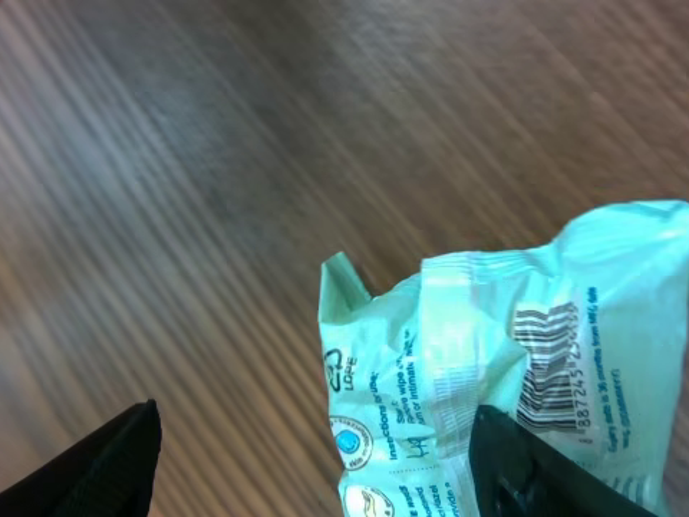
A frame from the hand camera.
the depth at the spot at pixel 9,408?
~19.3 cm
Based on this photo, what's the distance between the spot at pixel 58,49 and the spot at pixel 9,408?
~15.1 cm
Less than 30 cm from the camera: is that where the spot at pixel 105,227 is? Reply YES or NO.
YES
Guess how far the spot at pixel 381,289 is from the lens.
~12.5 cm
